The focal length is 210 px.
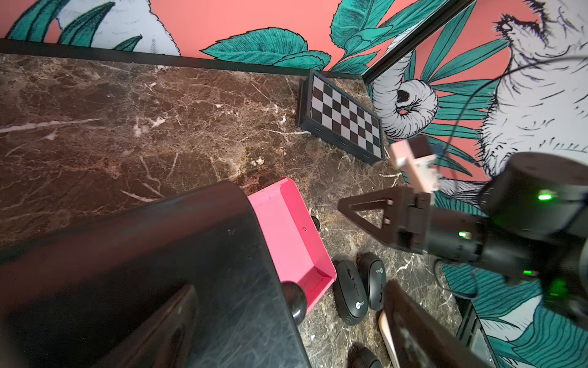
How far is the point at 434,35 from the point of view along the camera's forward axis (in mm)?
561

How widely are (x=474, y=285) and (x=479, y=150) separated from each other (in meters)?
0.38

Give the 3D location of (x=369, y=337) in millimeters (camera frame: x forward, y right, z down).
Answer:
(384, 151, 278)

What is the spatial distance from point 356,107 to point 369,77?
0.26m

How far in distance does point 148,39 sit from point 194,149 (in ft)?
0.58

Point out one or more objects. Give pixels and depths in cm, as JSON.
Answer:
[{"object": "folded chessboard", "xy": [341, 117], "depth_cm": 46.8}]

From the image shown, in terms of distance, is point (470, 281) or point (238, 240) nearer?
point (238, 240)

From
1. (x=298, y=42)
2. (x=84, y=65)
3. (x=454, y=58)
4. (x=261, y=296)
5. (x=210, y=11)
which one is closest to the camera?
(x=261, y=296)

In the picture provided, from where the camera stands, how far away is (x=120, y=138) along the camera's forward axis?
261mm

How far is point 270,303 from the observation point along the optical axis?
0.389 feet

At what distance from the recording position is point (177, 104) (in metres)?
0.31

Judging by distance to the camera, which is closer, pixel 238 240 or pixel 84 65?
pixel 238 240

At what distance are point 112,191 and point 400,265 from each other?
22.43 inches

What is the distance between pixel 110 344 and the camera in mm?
82

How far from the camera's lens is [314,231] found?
0.32 meters

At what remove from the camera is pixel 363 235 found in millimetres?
455

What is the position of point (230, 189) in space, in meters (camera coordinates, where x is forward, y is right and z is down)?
(0.132, -0.038, 0.007)

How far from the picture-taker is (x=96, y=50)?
0.28 meters
